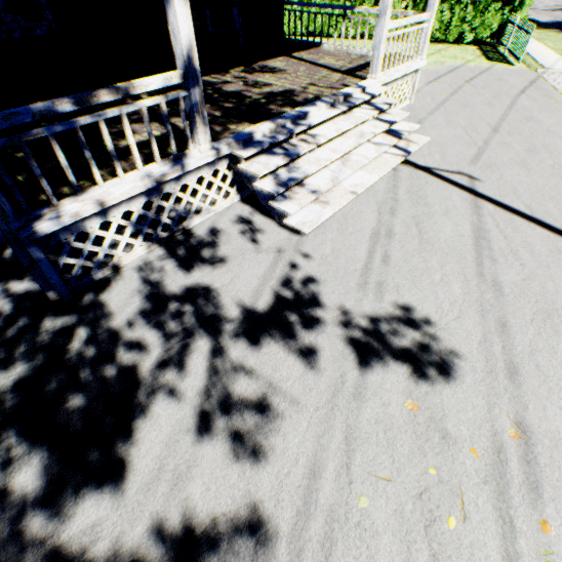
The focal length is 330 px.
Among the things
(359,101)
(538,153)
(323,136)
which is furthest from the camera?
(538,153)

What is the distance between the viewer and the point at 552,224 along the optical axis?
5.15 metres

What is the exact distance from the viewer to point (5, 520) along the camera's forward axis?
2583 mm

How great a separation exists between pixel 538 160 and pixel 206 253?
7.14 meters

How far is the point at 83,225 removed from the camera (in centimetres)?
394

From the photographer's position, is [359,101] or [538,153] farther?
[538,153]

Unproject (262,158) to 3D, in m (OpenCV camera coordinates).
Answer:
(-0.30, -1.94, 5.15)

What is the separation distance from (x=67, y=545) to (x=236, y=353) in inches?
75.4

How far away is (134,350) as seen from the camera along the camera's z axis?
3.62m

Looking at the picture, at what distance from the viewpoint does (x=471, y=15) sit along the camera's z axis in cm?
1451

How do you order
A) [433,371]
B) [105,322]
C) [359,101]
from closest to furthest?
1. [433,371]
2. [105,322]
3. [359,101]

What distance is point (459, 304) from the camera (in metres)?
4.01

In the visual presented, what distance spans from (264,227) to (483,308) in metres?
3.22

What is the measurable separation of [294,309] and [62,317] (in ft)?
9.07

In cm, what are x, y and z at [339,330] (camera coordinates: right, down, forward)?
(68, 57, 376)

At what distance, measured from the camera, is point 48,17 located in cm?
646

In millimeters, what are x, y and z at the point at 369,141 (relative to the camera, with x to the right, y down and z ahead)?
(1811, -2857, 6572)

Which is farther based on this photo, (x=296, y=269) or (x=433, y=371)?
(x=296, y=269)

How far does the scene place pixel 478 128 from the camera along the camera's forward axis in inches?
315

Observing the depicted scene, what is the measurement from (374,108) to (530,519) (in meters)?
6.95

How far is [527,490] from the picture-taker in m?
2.63

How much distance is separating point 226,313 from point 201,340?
1.48ft
